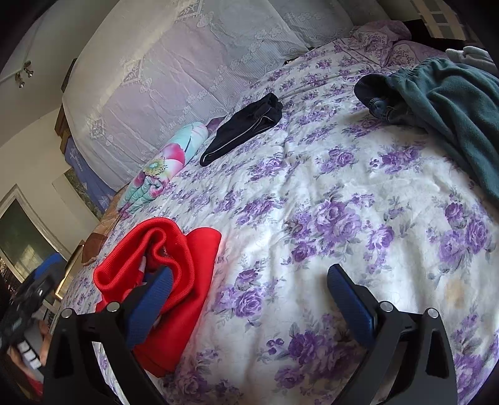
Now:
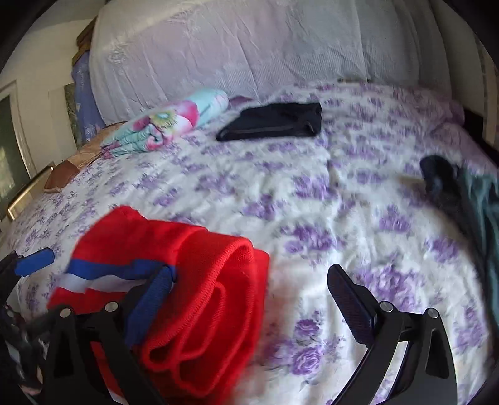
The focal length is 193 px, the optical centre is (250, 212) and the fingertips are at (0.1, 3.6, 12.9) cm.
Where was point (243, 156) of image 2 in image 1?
[219, 169]
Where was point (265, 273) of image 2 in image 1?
[217, 244]
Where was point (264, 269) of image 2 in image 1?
[214, 242]
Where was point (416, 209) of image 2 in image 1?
[361, 137]
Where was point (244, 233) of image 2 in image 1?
[213, 225]
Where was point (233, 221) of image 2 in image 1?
[206, 221]
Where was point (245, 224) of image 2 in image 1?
[214, 219]
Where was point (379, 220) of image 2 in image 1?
[321, 165]
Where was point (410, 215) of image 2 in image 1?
[354, 145]
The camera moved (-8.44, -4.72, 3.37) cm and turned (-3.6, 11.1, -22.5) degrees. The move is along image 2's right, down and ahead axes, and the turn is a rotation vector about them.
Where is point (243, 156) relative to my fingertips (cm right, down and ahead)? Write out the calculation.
Match in image 1: (219, 169)
Lens distortion: small
Corrected for the turn = (219, 169) rotated by (3.6, -11.1, 22.5) degrees = (202, 137)
Disparity in x = 202 - 243 = -41 px
Pixels from centre = 202 - 250 = -48 px
Depth = (focal length * move right - pixels from centre * move ahead) / disparity = (193 * (-8.44) - (-48) * 3.37) / (-41) = (-1628.92 - (-161.76)) / (-41) = -1467.16 / (-41) = 35.8 cm
Right of the camera: about -1.4 cm
Down from the camera: about -10.8 cm
From the fingertips = (right, down, depth) - fingertips = (-1.4, -10.8, 35.8) - (0.1, 3.6, 12.9) = (-1.5, -14.4, 22.9) cm
Between the fingers? no
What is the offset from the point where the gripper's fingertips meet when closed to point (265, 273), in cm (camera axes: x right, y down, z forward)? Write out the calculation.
Match in image 1: (217, 244)
Lens distortion: small
Corrected for the turn = (217, 244) rotated by (3.6, -11.1, 22.5) degrees = (170, 210)
Disparity in x = 170 - 265 = -95 px
Pixels from centre = 170 - 250 = -80 px
Depth = (focal length * move right - pixels from centre * move ahead) / disparity = (193 * (-8.44) - (-80) * 3.37) / (-95) = (-1628.92 - (-269.6)) / (-95) = -1359.32 / (-95) = 14.3 cm
Right of the camera: about 1.1 cm
Down from the camera: about 4.7 cm
From the fingertips = (right, down, depth) - fingertips = (1.1, 4.7, 14.3) - (0.1, 3.6, 12.9) = (1.0, 1.1, 1.4) cm
Between the fingers? maybe
